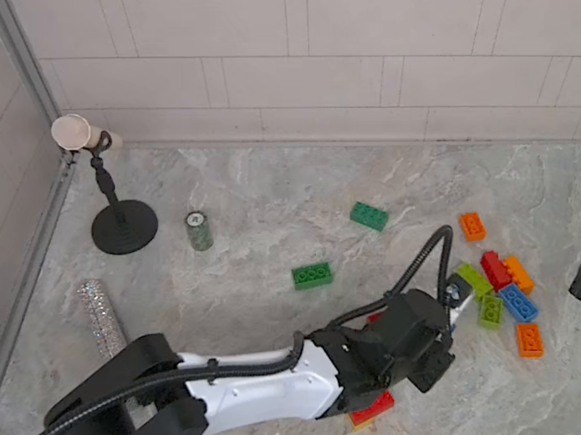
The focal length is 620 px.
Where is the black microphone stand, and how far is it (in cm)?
(126, 228), 106.6 cm
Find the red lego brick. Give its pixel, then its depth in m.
(501, 277), 0.988 m
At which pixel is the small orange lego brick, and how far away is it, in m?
(473, 230), 1.063 m
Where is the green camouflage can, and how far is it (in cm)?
(197, 223), 100.8 cm
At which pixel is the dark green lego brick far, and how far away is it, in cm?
(361, 213), 108.7 cm
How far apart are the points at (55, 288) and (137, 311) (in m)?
0.148
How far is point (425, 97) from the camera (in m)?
1.160
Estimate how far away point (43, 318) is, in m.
0.968
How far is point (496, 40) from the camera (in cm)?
107.1
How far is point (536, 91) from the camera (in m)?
1.155
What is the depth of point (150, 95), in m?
1.150
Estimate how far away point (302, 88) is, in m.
1.146
